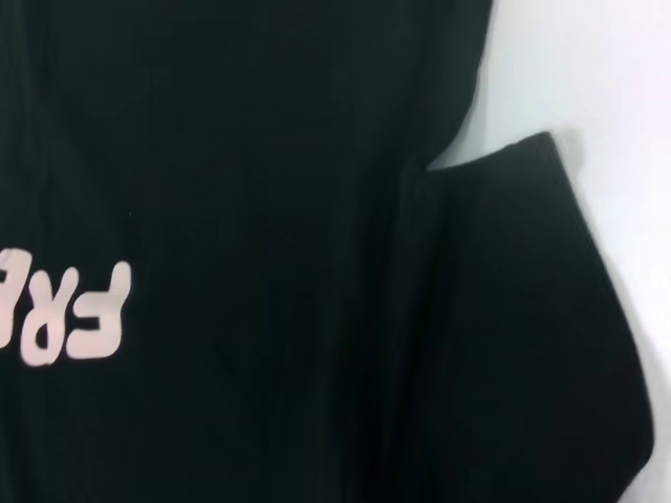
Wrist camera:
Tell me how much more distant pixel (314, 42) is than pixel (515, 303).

7.5 cm

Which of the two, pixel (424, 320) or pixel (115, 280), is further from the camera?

pixel (115, 280)

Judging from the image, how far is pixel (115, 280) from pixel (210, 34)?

13.6 cm

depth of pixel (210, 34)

33.2 cm

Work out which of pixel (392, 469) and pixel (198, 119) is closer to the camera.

pixel (392, 469)

